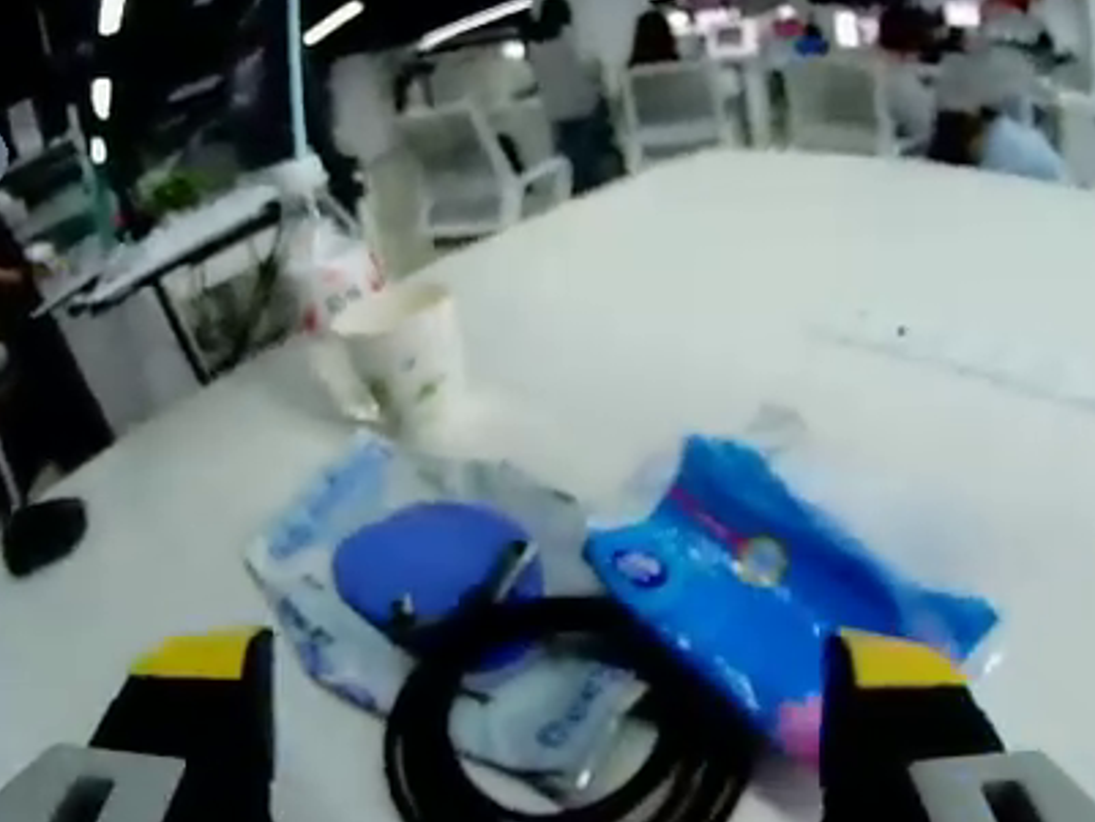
To make the blue packet at (741, 572) bump the paper cup at (400, 339) by a sideways shove, should the shove go leftward or rightward, as the camera sees it?
A: leftward
B: rightward

A

Calling sorted(objects, key=lambda o: o.y) on pixel coordinates with y pointing down, which is last, the blue packet at (741, 572) or the paper cup at (400, 339)?
A: the blue packet
B: the paper cup

A

Moving a pointer leftward across the image, is the blue packet at (741, 572) reached after the paper cup at (400, 339)?
A: yes
B: no

B

Using screen coordinates where y increases downward, is the dy needed to move a cursor from the blue packet at (741, 572) to the paper cup at (400, 339) negative or positive?
A: positive
B: negative

B

